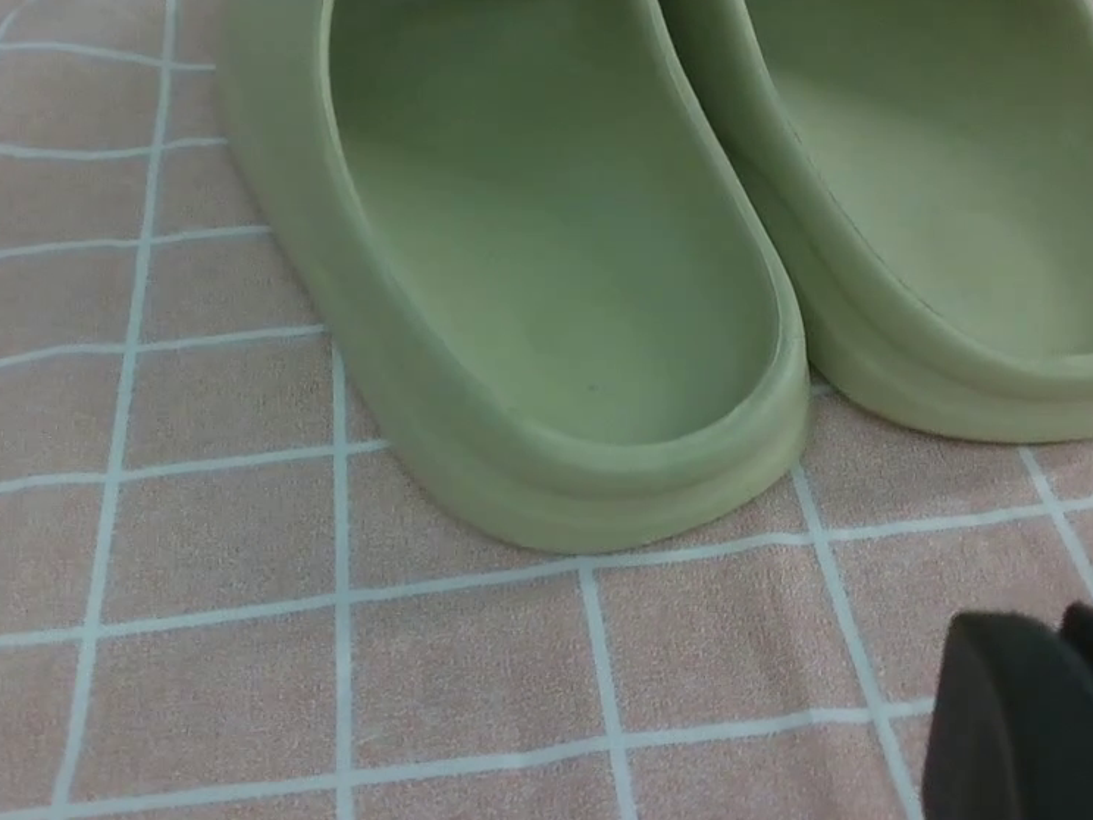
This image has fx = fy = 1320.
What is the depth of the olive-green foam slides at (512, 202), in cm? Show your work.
True size ~ 9.8 cm
Edges: (308, 291), (706, 119)
Apparent size = sqrt((706 - 308)**2 + (291 - 119)**2) = 434 px
Distance = focal length * true size / apparent size = 1320 * 9.8 / 434 = 29.8 cm
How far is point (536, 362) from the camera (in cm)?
28.0
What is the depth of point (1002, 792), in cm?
9.5
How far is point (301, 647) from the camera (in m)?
0.25
